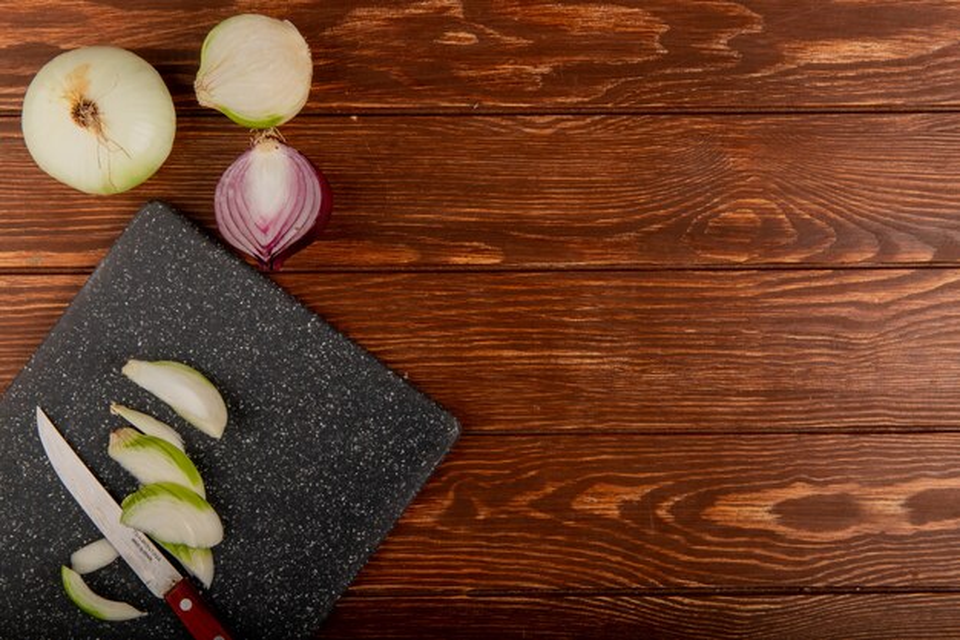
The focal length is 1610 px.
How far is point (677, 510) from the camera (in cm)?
90.1
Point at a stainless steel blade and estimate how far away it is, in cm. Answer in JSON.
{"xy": [106, 511], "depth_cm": 87.4}
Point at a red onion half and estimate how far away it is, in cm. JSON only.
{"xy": [272, 201], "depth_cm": 85.9}
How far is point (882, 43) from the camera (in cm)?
89.6
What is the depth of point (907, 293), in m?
0.90
